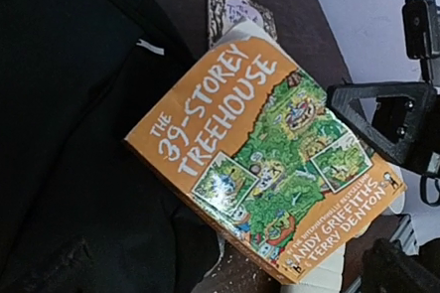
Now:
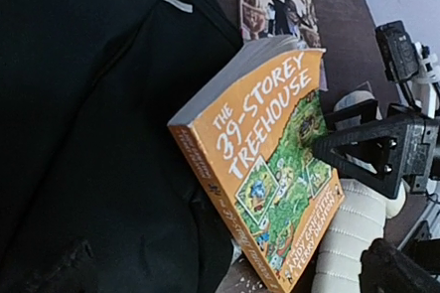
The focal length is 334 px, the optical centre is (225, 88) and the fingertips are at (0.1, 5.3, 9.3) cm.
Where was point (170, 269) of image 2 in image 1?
[148, 272]
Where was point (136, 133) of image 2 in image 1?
[116, 160]
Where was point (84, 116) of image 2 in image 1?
[73, 146]
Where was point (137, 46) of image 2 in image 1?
[117, 88]
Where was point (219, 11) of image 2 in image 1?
[186, 51]
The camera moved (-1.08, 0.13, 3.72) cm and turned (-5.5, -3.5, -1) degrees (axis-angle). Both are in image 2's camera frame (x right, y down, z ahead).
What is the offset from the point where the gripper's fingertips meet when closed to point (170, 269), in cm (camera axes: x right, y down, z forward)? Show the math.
Same point in image 1: (148, 272)
Lens distortion: too large to triangulate
Depth by eye ≈ 16.9 cm
Right of the camera ≈ -3.2 cm
Down from the camera ≈ 10.3 cm
Offset = (right, down, depth) - fingertips = (-3.2, 10.3, 16.9) - (0.1, 5.3, 9.3) = (-3.3, 5.0, 7.6) cm
Would the fingertips close on that exact spot? no
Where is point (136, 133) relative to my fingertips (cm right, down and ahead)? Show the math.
Same point in image 1: (116, 160)
Lens distortion: small
With the camera's turn undone = (116, 160) rotated by (5.5, 3.5, 1) degrees = (139, 124)
Parallax in y = 124 - 133 = -9 px, too small to triangulate
Depth by eye ≈ 19.2 cm
Right of the camera ≈ -5.3 cm
Down from the camera ≈ 2.7 cm
Offset = (right, down, depth) - fingertips = (-5.3, 2.7, 19.2) - (0.1, 5.3, 9.3) = (-5.4, -2.6, 9.9) cm
Would the fingertips close on that exact spot? no
